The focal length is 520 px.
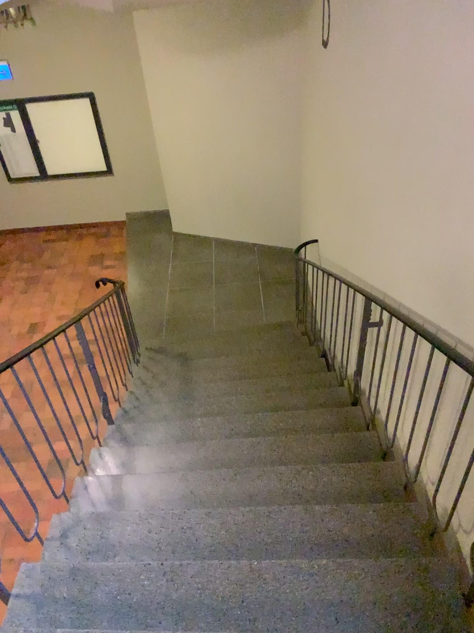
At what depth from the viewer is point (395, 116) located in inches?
98.2

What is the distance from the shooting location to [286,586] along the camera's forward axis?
1864mm

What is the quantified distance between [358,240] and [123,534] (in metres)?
2.26

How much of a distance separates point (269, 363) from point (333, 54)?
7.96ft

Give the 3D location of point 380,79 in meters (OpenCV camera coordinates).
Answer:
(0.74, -1.18, 2.69)

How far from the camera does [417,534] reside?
207cm

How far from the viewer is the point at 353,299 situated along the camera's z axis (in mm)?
3535

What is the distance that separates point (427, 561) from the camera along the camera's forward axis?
6.29 feet

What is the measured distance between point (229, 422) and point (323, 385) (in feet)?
2.78

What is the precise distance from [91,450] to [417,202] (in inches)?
84.4

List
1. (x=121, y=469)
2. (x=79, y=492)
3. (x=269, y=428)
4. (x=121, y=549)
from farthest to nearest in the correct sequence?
(x=269, y=428) → (x=121, y=469) → (x=79, y=492) → (x=121, y=549)

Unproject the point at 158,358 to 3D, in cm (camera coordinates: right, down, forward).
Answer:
(-71, 44, 477)

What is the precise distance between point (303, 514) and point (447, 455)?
2.19 ft

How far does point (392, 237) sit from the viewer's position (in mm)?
2656

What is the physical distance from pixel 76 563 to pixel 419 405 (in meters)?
1.56

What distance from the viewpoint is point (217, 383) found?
404cm

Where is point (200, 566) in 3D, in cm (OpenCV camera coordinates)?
(-14, 97, 198)

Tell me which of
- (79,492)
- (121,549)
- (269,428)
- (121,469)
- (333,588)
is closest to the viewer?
(333,588)

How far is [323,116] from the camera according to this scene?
4395mm

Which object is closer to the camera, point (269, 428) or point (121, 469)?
point (121, 469)

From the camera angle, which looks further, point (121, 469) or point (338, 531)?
point (121, 469)

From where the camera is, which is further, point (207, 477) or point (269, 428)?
point (269, 428)

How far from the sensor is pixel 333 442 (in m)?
2.91
